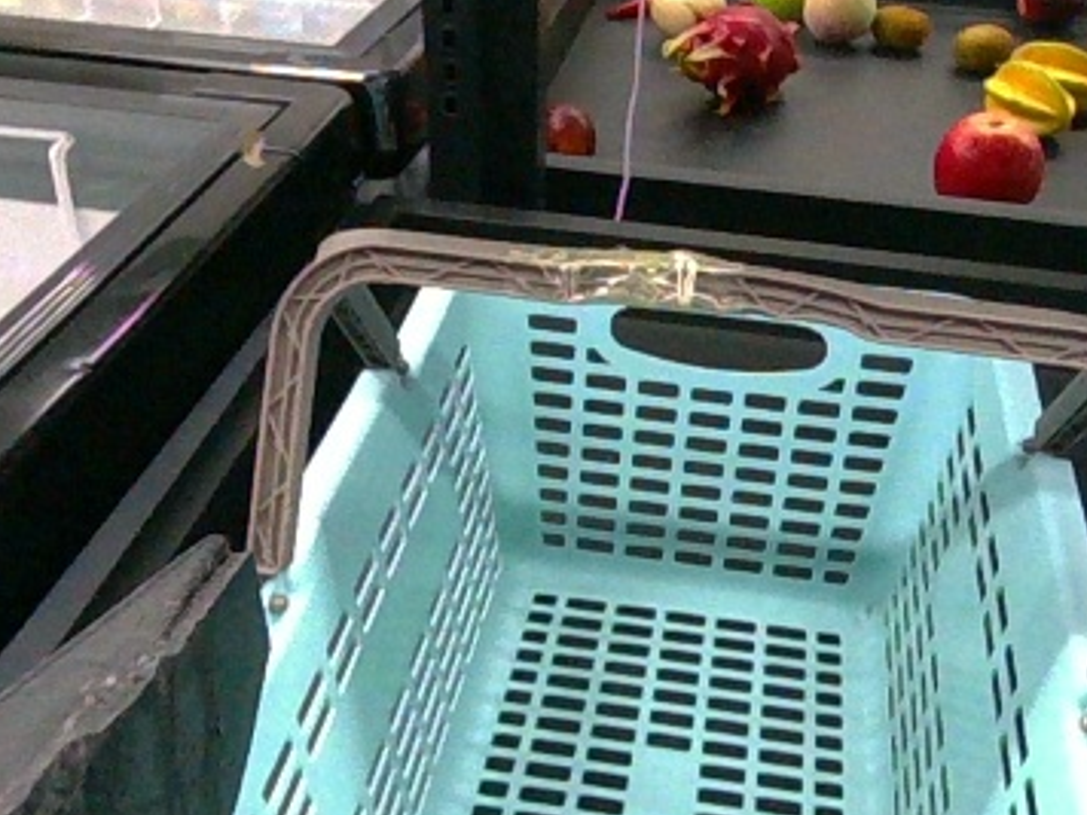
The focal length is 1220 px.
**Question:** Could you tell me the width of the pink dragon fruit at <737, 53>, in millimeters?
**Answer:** The pink dragon fruit at <737, 53>: about 104 mm.

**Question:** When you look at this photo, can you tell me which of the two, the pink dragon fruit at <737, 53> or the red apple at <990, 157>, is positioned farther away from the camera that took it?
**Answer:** It's the pink dragon fruit.

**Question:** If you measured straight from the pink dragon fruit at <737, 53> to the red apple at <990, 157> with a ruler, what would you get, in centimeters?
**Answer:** Straight line: 30.0 cm.

